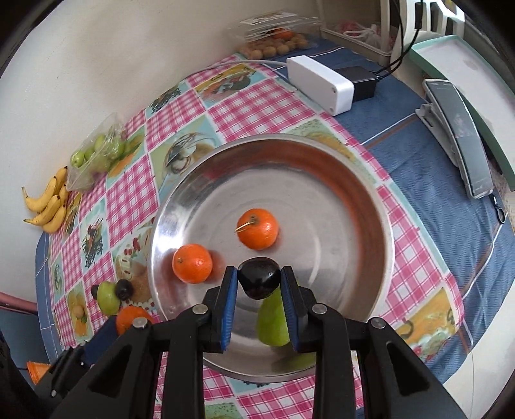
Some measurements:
Query: Pick the nearer of the dark plum and the white box.
Result: dark plum
Query: How long would a straight line from the dark plum near (259, 277) to the bowl near (289, 151) be in centimeters? Digits only.
Result: 13.0
Query: Work out how far the bowl is from the camera's viewpoint. Use centimeters. Digits only.
Result: 18.8
Query: Looking at the picture, what's the actual width of the dark plum in centimeters? Digits only.
Result: 2.7
